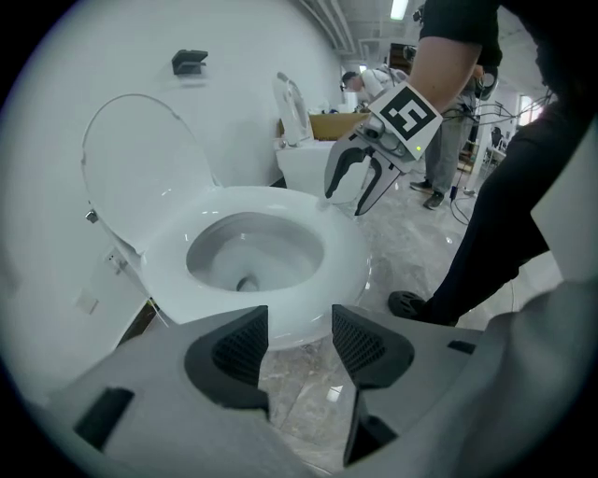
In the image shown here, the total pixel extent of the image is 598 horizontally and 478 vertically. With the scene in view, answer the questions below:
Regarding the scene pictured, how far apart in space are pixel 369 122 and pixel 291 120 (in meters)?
0.796

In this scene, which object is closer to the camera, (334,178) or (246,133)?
(334,178)

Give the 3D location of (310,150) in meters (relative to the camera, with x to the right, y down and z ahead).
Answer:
(0.069, -0.545, 0.794)

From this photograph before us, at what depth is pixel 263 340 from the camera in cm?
7.9

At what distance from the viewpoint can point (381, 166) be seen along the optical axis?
0.182m

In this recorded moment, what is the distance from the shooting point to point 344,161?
0.216 metres

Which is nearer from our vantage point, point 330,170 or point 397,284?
point 330,170

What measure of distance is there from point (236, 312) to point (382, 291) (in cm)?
62.9

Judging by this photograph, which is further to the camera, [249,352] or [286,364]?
[286,364]

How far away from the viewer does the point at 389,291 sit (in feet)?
1.714

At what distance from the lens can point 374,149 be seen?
0.593 feet

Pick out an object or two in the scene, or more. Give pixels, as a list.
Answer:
- bowl (262, 247)

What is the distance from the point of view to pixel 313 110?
37.72 inches

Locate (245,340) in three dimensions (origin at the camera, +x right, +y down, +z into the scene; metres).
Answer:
(-0.028, 0.053, 0.061)

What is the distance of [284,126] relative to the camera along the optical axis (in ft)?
2.381

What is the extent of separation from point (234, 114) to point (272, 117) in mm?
411

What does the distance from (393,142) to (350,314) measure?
218 millimetres

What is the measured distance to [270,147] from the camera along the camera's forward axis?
3.490 ft
